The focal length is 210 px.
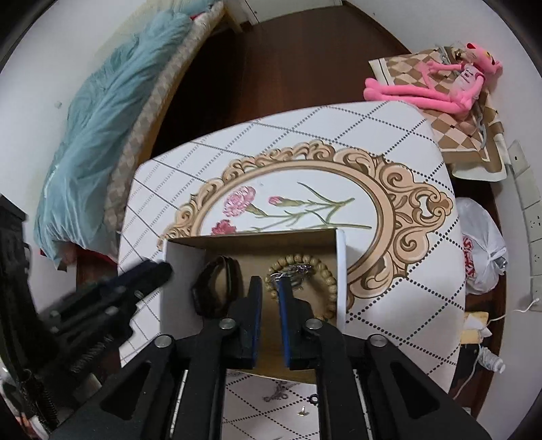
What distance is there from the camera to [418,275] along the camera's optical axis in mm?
168

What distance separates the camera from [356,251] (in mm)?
200

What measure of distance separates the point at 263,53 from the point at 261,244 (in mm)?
1496

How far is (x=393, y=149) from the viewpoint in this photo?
20.4 cm

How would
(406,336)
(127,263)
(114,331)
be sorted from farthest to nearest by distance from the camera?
(127,263) > (406,336) > (114,331)

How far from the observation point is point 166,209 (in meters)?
0.323

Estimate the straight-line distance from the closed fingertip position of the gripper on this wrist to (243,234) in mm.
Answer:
60

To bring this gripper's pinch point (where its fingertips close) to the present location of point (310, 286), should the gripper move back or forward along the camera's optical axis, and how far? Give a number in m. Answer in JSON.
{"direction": "forward", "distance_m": 0.077}

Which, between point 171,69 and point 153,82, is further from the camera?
point 171,69

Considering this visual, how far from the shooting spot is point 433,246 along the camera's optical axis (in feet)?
0.547

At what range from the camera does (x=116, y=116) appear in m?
0.423

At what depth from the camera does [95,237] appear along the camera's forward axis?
38.4 cm

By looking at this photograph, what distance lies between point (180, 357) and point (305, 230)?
0.392 feet

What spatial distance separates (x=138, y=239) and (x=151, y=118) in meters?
0.465

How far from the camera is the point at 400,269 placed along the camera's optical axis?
178mm

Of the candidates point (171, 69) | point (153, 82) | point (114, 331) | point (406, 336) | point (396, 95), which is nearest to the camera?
point (114, 331)

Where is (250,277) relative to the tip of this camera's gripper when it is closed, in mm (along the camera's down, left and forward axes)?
(17, 23, 107)

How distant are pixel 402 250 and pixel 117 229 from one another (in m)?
0.620

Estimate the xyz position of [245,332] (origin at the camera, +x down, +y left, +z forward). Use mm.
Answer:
(40, 9, 74)

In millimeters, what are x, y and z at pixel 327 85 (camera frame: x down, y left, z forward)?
(-691, -277, 797)

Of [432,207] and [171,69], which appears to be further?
[171,69]

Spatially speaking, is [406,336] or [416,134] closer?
[406,336]

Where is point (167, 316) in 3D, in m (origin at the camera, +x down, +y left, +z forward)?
(0.093, 0.111, 0.193)

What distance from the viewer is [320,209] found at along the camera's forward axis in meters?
0.225

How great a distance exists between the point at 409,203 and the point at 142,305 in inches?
16.61

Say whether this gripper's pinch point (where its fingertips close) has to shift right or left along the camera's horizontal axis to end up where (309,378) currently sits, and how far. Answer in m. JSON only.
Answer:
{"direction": "right", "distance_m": 0.030}

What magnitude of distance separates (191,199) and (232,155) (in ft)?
0.297
